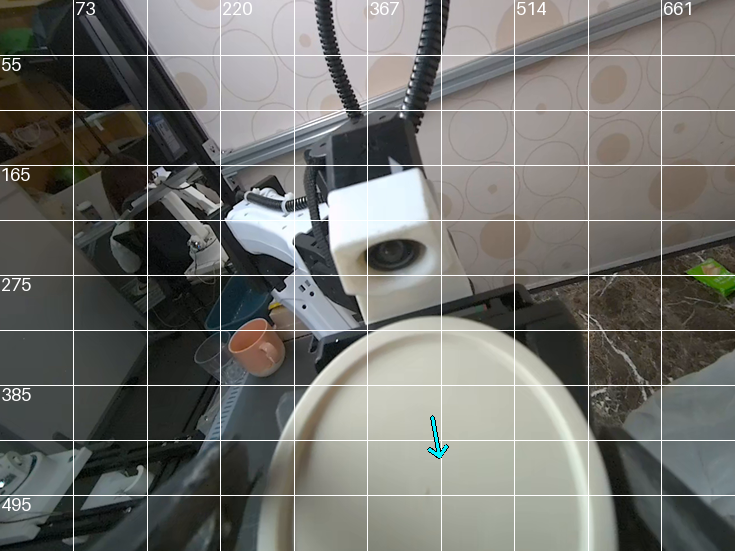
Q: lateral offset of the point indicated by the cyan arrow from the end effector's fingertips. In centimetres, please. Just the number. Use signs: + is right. 0.3
